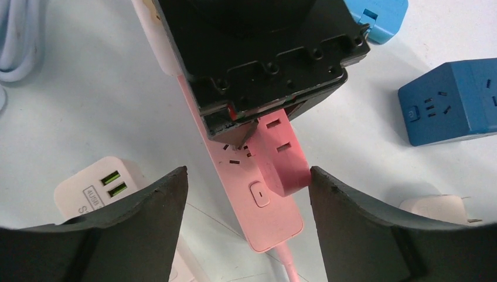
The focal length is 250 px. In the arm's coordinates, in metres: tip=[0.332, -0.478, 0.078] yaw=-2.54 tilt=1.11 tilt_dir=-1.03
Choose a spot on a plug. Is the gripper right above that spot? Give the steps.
Plug: at (448, 100)
Where the gripper would land: (241, 179)
Gap right in the picture: about 0.161 m
Gap up in the picture: about 0.061 m
Picture right, in the arm's axes = (cos(yaw), sin(yaw)) = (cos(-2.54), sin(-2.54)) = (-0.824, -0.566)
Picture up, in the arm's axes = (-sin(yaw), cos(yaw)) = (0.566, -0.824)
Move = gap right * picture right + gap up * picture up = 0.161 * (-0.824, -0.566) + 0.061 * (0.566, -0.824) = (-0.098, -0.141) m
Goal = tip + move = (0.332, -0.478) + (-0.098, -0.141) = (0.234, -0.619) m
Distance to move = sqrt((-0.098)^2 + (-0.141)^2) = 0.172 m
Lined up (within 0.02 m)? 0.172 >= 0.02, so no
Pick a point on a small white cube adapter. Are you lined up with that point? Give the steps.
Small white cube adapter: at (111, 179)
Where the gripper would land: (241, 179)
Gap right in the picture: about -0.090 m
Gap up in the picture: about -0.001 m
Picture right, in the arm's axes = (cos(yaw), sin(yaw)) = (cos(-2.54), sin(-2.54)) = (-0.824, -0.566)
Picture up, in the arm's axes = (-sin(yaw), cos(yaw)) = (0.566, -0.824)
Move = gap right * picture right + gap up * picture up = -0.090 * (-0.824, -0.566) + (-0.001) * (0.566, -0.824) = (0.074, 0.052) m
Goal = tip + move = (0.332, -0.478) + (0.074, 0.052) = (0.406, -0.426) m
Distance to move = sqrt(0.074^2 + 0.052^2) = 0.090 m
Lined up (within 0.02 m)? 0.090 >= 0.02, so no
